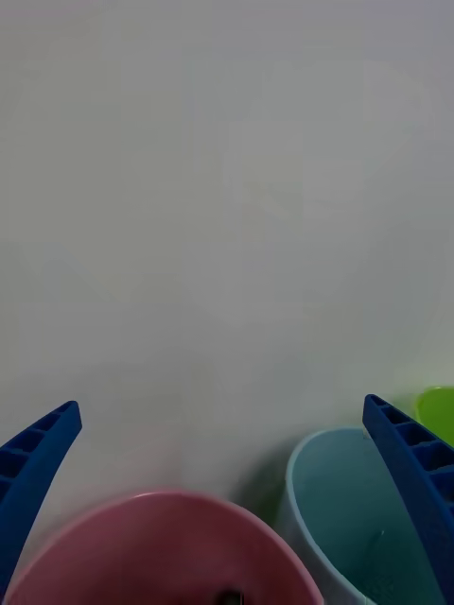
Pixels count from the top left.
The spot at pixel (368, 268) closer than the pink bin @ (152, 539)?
no
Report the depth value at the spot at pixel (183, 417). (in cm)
25.6 cm
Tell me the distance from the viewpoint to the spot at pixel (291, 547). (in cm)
24.7 cm
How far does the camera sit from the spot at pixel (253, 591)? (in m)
0.239 m
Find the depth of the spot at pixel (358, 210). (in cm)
27.0 cm
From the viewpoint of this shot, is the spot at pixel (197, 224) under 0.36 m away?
yes
